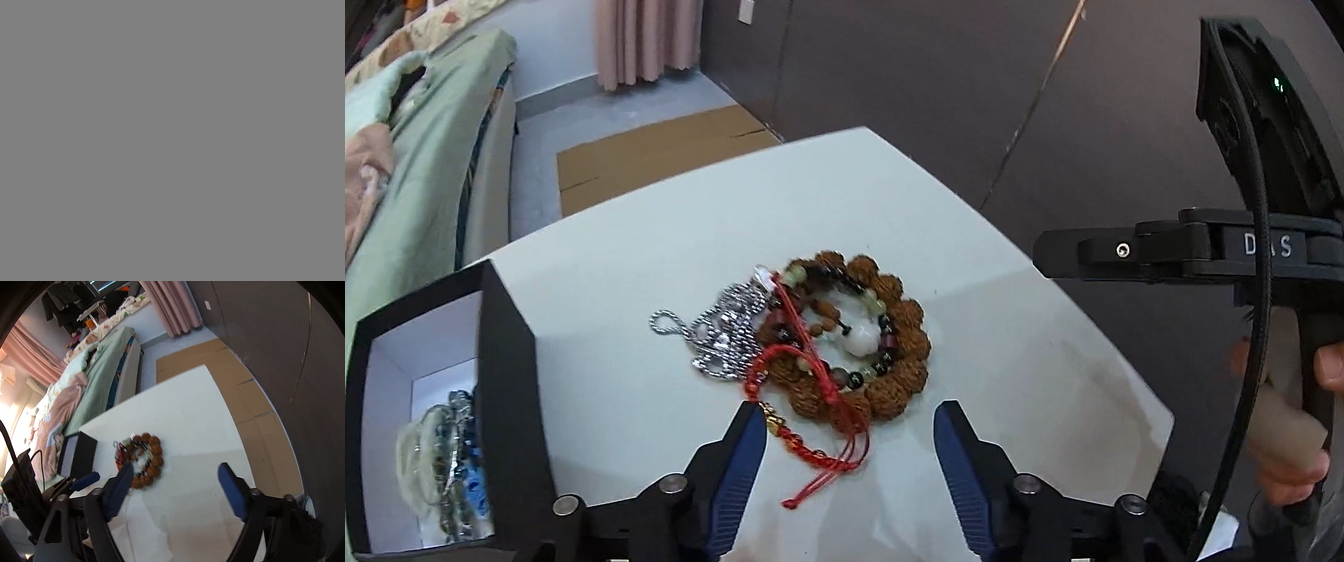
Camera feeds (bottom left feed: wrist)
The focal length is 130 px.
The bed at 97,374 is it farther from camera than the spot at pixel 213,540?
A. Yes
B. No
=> A
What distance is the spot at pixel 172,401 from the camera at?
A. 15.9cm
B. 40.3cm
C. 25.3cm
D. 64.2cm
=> C
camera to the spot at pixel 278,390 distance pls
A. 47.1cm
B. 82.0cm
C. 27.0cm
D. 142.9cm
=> A
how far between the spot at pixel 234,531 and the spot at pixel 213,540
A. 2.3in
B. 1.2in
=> B
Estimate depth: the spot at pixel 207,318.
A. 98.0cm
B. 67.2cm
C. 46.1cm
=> A
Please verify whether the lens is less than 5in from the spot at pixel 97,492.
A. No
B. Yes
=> B
